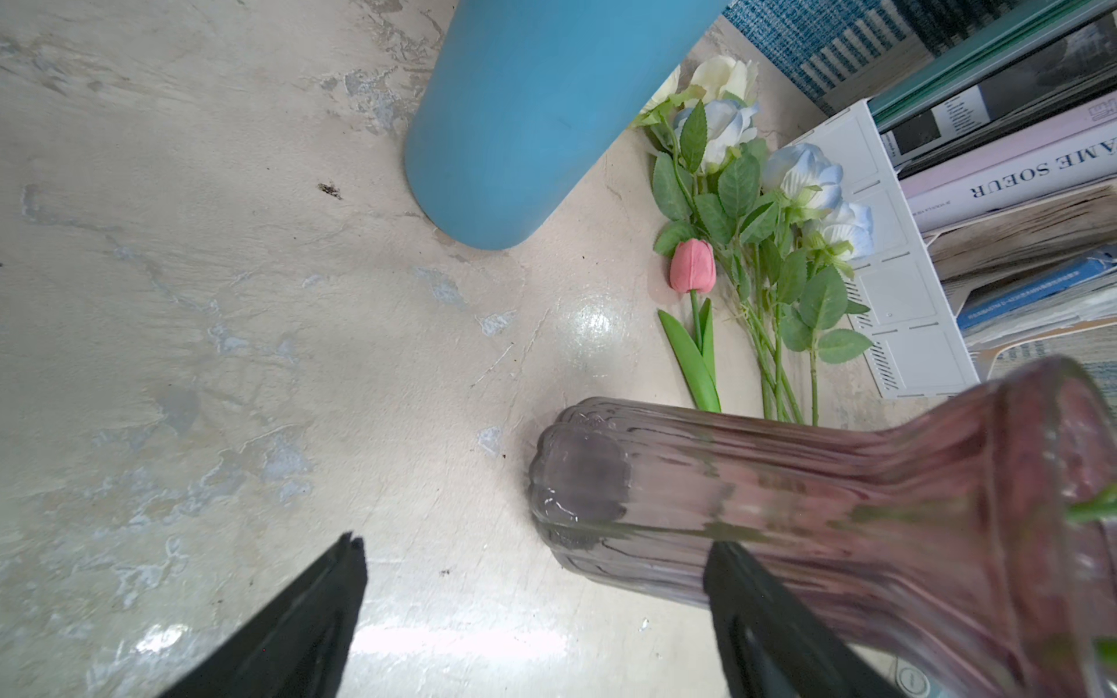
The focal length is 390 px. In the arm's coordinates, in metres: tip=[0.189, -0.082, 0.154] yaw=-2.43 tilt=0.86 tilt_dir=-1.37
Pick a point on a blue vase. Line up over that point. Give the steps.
Blue vase: pixel (548, 71)
Where the gripper would land: (413, 497)
Gap right in the image ~ 0.007 m
Gap up in the image ~ 0.148 m
Image right, in the arm's axes = (cos(yaw), sin(yaw)) = (cos(-2.43), sin(-2.43)) = (-0.757, -0.653)
Image up, in the arm's axes = (-sin(yaw), cos(yaw)) = (0.653, -0.757)
Move = gap right * image right + gap up * image up = 0.007 * (-0.757, -0.653) + 0.148 * (0.653, -0.757) = (0.091, -0.117) m
New position = tip + move = (0.189, -0.082) + (0.091, -0.117) = (0.280, -0.199) m
Distance to move = sqrt(0.091**2 + (-0.117)**2) = 0.148 m
Lined up already (within 0.02 m)? 0.148 >= 0.02, so no
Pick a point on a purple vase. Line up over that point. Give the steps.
Purple vase: pixel (878, 510)
Where the gripper would land: (413, 497)
Gap right in the image ~ 0.084 m
Gap up in the image ~ 0.010 m (measured in the arm's xy plane; from this camera angle, the point appears below the landing spot)
Image right, in the arm's axes = (cos(yaw), sin(yaw)) = (cos(-2.43), sin(-2.43)) = (-0.757, -0.653)
Image up, in the arm's axes = (-sin(yaw), cos(yaw)) = (0.653, -0.757)
Move = gap right * image right + gap up * image up = 0.084 * (-0.757, -0.653) + 0.010 * (0.653, -0.757) = (-0.057, -0.062) m
New position = tip + move = (0.189, -0.082) + (-0.057, -0.062) = (0.132, -0.144) m
Distance to move = sqrt((-0.057)**2 + (-0.062)**2) = 0.084 m
Lined up already (within 0.02 m)? 0.084 >= 0.02, so no
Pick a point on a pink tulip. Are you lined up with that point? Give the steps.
Pink tulip: pixel (692, 263)
Where the gripper would land: (413, 497)
Gap right in the image ~ 0.202 m
Gap up in the image ~ 0.161 m
Image right, in the arm's axes = (cos(yaw), sin(yaw)) = (cos(-2.43), sin(-2.43)) = (-0.757, -0.653)
Image up, in the arm's axes = (-sin(yaw), cos(yaw)) = (0.653, -0.757)
Move = gap right * image right + gap up * image up = 0.202 * (-0.757, -0.653) + 0.161 * (0.653, -0.757) = (-0.048, -0.254) m
New position = tip + move = (0.189, -0.082) + (-0.048, -0.254) = (0.141, -0.336) m
Distance to move = sqrt((-0.048)**2 + (-0.254)**2) = 0.258 m
Lined up (within 0.02 m)? 0.258 >= 0.02, so no
